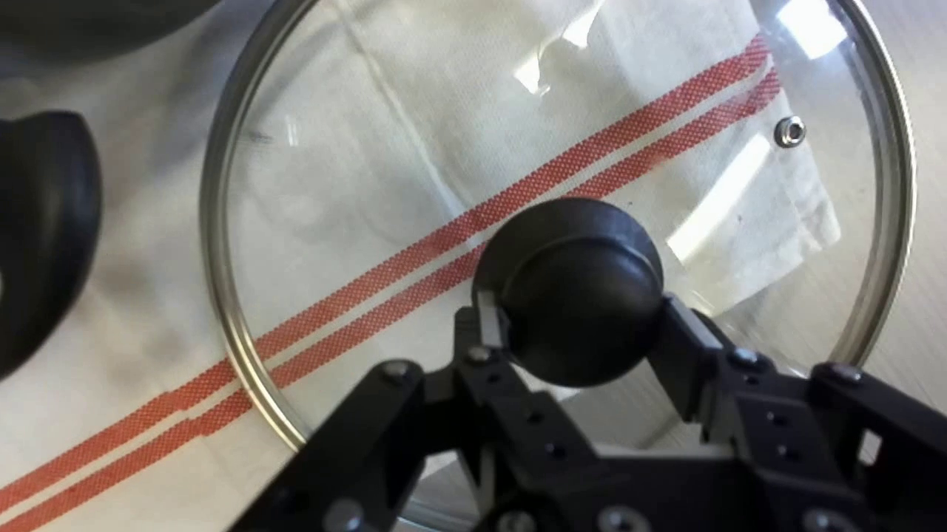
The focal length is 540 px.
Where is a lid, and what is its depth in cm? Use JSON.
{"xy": [422, 115], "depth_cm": 21.1}
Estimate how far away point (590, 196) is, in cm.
22.1
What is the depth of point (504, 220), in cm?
22.2
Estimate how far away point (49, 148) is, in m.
0.12
